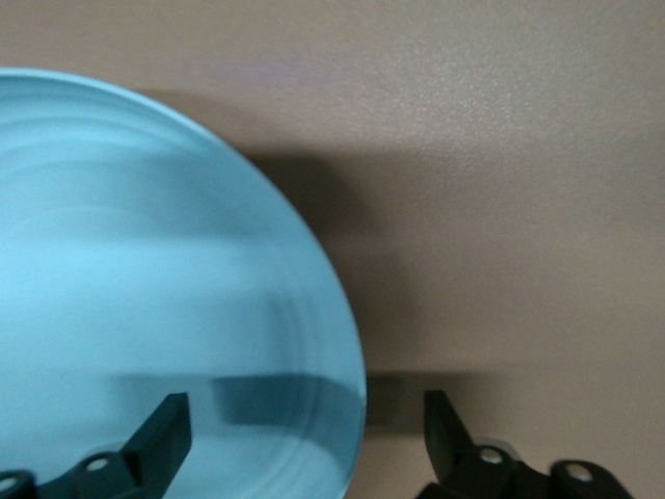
**If you measured from the camera, would the spot at (528,94) or the spot at (288,329) be closer?
(A) the spot at (528,94) (B) the spot at (288,329)**
A

**If you measured from the camera, would the spot at (48,340) or the spot at (114,70) be closer?
(A) the spot at (114,70) (B) the spot at (48,340)**
A

**How far is the spot at (48,340) to the spot at (48,49)?
(A) 4.2 inches (B) 8.1 inches**
A

